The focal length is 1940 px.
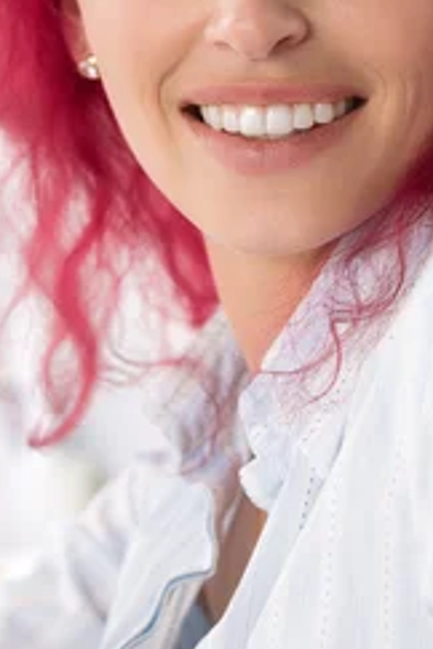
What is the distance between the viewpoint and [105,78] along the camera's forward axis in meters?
0.87

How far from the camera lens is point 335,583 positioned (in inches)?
28.5

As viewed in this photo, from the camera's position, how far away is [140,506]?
101 cm

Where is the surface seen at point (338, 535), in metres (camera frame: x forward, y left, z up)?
(0.73, -0.05, -0.08)

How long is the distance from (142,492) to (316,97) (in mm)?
287

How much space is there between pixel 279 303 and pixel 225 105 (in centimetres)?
11

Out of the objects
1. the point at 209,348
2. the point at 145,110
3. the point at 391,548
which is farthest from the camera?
the point at 209,348

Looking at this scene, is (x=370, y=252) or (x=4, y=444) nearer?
(x=370, y=252)

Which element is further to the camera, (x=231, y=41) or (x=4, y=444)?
(x=4, y=444)

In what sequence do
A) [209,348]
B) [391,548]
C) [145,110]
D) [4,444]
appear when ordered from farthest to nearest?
1. [4,444]
2. [209,348]
3. [145,110]
4. [391,548]

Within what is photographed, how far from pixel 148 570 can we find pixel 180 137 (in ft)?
0.68

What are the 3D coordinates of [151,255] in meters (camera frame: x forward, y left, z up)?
(1.08, 0.04, 0.04)

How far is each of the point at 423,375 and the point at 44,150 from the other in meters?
0.42

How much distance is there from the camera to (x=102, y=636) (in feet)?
3.19

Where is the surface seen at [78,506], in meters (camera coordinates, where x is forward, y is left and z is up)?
(1.90, 0.13, -0.18)

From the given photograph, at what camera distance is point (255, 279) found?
881 millimetres

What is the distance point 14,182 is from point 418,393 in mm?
537

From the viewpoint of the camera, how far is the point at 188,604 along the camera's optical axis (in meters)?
0.93

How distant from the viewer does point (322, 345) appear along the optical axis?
804 millimetres

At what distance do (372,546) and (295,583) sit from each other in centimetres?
4

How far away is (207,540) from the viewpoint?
0.87 m

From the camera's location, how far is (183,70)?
0.83m
